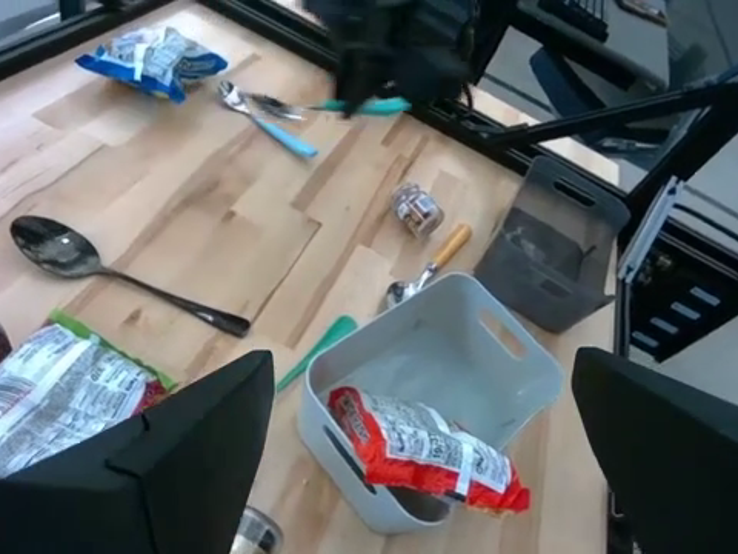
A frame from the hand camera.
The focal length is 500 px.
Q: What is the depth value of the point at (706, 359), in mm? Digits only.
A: 1901
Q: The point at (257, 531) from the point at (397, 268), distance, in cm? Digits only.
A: 30.6
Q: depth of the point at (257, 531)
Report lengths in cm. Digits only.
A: 29.7
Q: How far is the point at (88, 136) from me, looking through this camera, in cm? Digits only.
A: 51.1
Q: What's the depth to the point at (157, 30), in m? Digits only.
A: 0.561
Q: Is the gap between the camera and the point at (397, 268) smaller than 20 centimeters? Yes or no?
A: no
